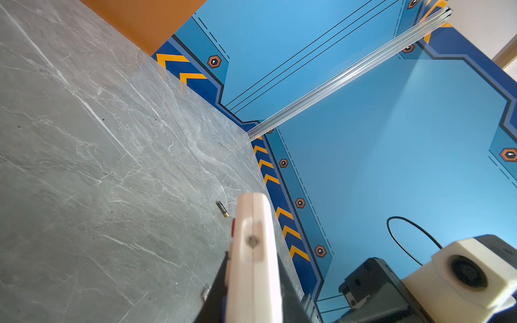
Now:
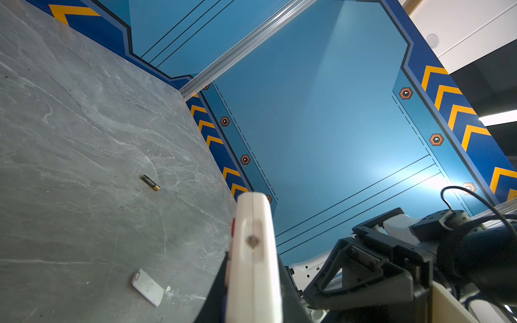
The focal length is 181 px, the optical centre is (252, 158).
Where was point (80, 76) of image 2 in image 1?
[189, 119]
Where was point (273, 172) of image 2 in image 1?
[329, 221]
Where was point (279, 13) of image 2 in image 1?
[346, 71]
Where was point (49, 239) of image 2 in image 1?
[160, 238]
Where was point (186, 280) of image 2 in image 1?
hidden
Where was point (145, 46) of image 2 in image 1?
[230, 98]
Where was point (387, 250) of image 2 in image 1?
moved
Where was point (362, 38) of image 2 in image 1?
[441, 93]
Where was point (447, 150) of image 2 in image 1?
out of view
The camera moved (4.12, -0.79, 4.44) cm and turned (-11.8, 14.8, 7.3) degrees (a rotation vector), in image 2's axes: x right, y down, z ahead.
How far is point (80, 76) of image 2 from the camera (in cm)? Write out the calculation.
Match in image 1: (189, 119)
Lens distortion: small, but non-square pixels can throw off triangulation
Depth ≈ 37.7 cm
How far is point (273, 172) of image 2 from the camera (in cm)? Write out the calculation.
Match in image 1: (329, 221)
Lens distortion: small
Without the rotation = (329, 221) rotated by (11.8, -14.8, -7.3) degrees = (280, 172)
Parallax in x = 280 - 273 = 7 px, too small to triangulate
Depth ≈ 81.2 cm
